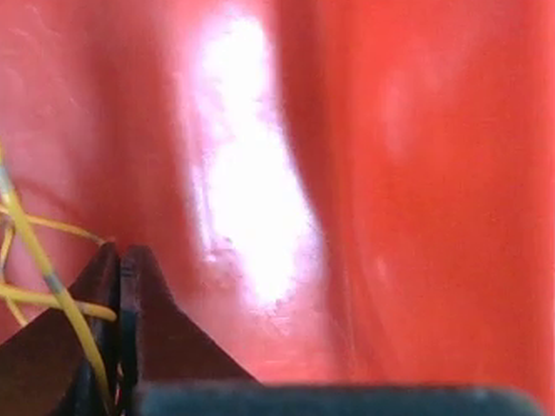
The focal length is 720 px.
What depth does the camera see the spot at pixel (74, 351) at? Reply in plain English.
Relative to the camera, the spot at pixel (74, 351) sits at a depth of 89mm.
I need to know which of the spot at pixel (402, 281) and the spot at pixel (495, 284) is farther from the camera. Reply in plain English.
Between the spot at pixel (402, 281) and the spot at pixel (495, 284), the more distant from the lens is the spot at pixel (402, 281).
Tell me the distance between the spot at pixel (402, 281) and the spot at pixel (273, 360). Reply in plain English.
Measured in 3D, the distance from the spot at pixel (402, 281) to the spot at pixel (273, 360) is 39mm.
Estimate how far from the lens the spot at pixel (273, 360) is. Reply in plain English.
From the viewpoint of this photo, the spot at pixel (273, 360) is 167mm away.
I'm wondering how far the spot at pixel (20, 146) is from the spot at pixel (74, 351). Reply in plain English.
The spot at pixel (74, 351) and the spot at pixel (20, 146) sit about 64mm from each other.
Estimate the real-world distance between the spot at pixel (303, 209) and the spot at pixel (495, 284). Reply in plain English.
The estimated distance from the spot at pixel (495, 284) to the spot at pixel (303, 209) is 60mm.
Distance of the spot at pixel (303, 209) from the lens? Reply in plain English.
The photo places the spot at pixel (303, 209) at a depth of 156mm.
